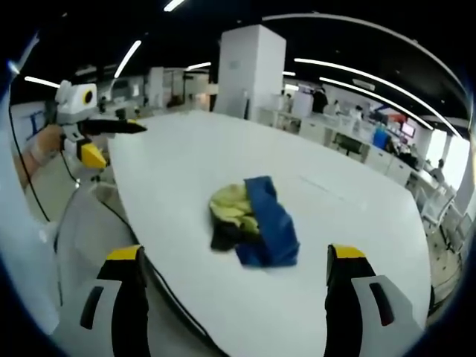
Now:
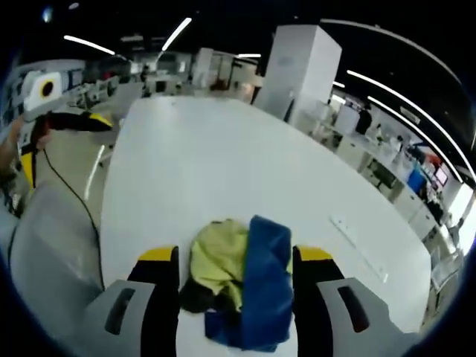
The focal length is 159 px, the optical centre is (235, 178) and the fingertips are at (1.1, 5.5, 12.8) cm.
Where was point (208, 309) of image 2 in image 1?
[235, 244]
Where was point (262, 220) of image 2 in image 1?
[250, 178]
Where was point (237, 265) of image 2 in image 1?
[245, 203]
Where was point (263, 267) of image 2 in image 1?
[263, 199]
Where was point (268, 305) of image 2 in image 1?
[275, 220]
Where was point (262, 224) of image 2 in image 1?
[251, 179]
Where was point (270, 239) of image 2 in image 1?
[260, 183]
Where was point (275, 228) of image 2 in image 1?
[260, 178]
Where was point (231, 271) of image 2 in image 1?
[243, 208]
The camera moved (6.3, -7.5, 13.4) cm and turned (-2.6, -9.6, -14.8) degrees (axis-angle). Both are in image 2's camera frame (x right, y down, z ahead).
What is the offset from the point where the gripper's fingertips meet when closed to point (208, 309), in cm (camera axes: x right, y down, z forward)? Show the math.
Match in image 1: (235, 244)
Lens distortion: too large to triangulate
Depth by eye ≈ 18.0 cm
Right of the camera ≈ -4.1 cm
Down from the camera ≈ 20.1 cm
Offset = (right, down, depth) - fingertips = (-4.1, 20.1, 18.0) - (1.1, 5.5, 12.8) = (-5.2, 14.6, 5.2) cm
Between the fingers? no
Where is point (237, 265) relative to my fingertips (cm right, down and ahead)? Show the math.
Match in image 1: (245, 203)
Lens distortion: too large to triangulate
Depth by eye ≈ 20.2 cm
Right of the camera ≈ 0.3 cm
Down from the camera ≈ 12.5 cm
Offset = (right, down, depth) - fingertips = (0.3, 12.5, 20.2) - (1.1, 5.5, 12.8) = (-0.8, 7.0, 7.4) cm
Between the fingers? no
